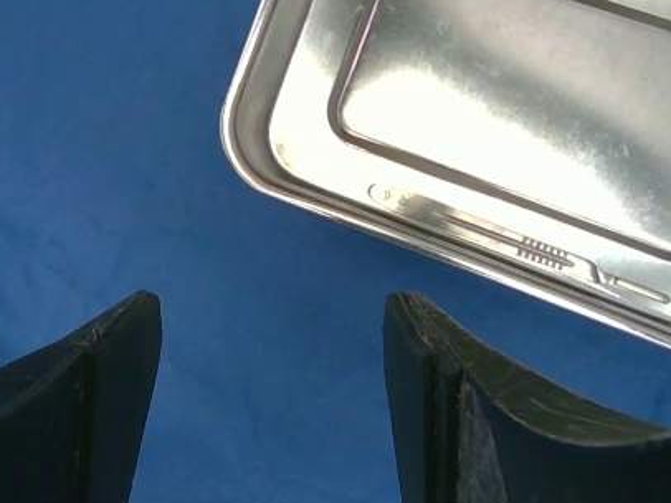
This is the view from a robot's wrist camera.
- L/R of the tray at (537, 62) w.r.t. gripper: right
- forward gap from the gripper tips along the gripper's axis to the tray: 5.9 inches
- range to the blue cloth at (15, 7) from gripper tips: 9.9 inches
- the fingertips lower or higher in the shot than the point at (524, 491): higher
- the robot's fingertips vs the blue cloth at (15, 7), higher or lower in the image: lower
